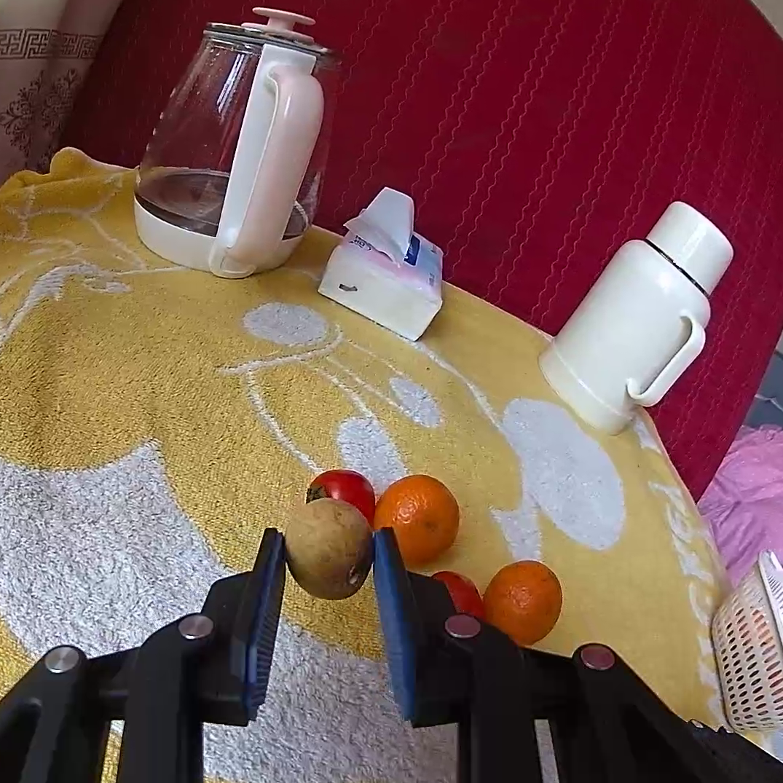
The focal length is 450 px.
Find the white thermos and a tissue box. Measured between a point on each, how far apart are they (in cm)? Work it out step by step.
White thermos: at (632, 325), depth ≈ 34.1 cm
Tissue box: at (384, 282), depth ≈ 33.0 cm
Gap in the image plane ≈ 24.1 cm
Depth gap = 34.1 - 33.0 = 1.1 cm
Distance = √(gap in the image plane² + depth gap²) = √(24.1² + 1.1²) = 24.1 cm
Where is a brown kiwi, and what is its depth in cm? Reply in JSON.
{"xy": [331, 548], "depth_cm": 11.4}
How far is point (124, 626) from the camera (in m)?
0.133
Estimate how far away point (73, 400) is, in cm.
18.6
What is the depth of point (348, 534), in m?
0.116
